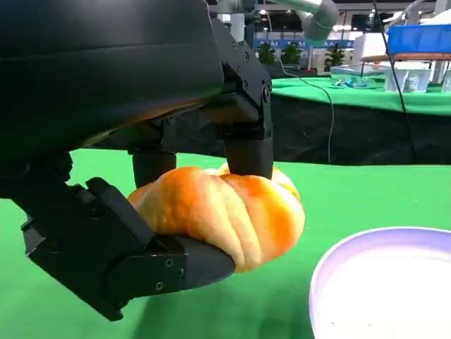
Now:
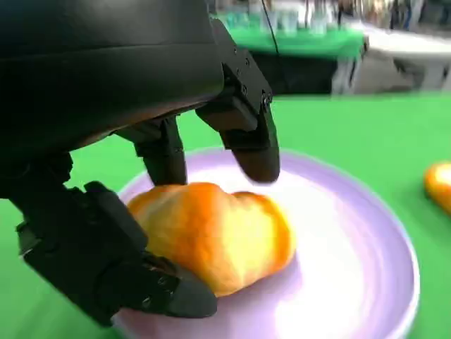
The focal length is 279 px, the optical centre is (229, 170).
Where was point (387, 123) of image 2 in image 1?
out of view
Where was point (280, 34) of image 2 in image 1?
[408, 94]
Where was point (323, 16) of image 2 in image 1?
out of view
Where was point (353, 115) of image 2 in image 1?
out of view
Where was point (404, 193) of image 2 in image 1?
out of view
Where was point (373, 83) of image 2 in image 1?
out of view
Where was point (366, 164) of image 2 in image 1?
out of view
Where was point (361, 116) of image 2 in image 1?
out of view
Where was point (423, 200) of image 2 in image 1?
out of view
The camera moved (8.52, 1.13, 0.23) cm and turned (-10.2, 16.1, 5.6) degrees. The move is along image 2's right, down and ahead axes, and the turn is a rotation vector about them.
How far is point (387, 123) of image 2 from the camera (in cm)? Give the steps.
In image 1: out of view, so can't triangulate
Estimated depth ≈ 41.4 cm
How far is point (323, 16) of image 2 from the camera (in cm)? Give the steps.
In image 1: out of view, so can't triangulate
Estimated depth ≈ 78.4 cm
